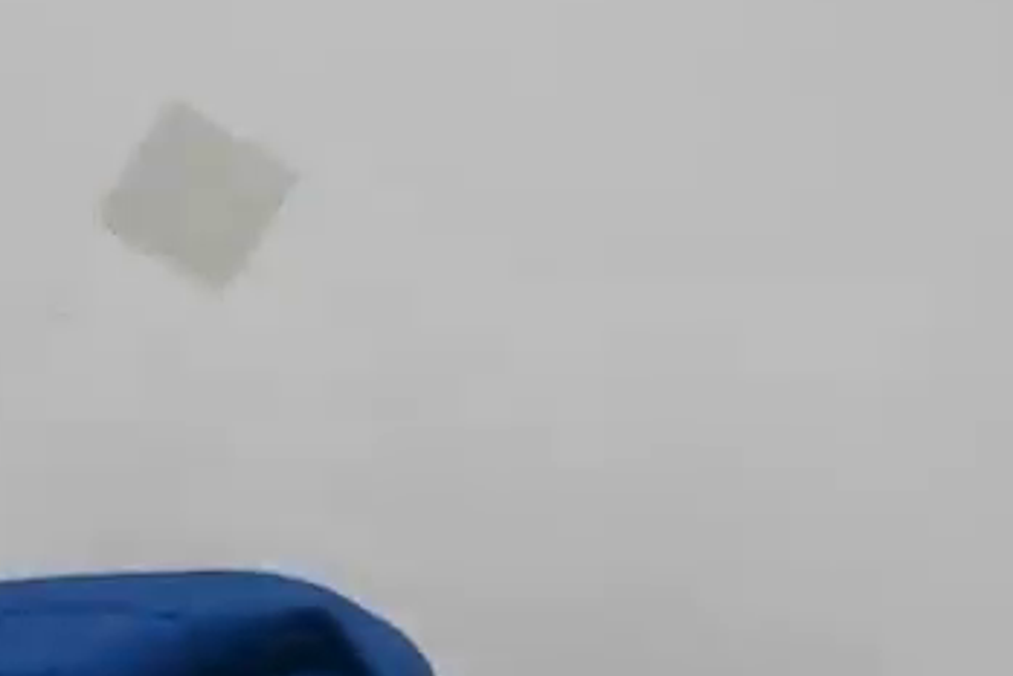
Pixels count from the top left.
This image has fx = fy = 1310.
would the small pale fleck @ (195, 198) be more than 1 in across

yep

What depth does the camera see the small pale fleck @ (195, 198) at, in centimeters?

54 cm

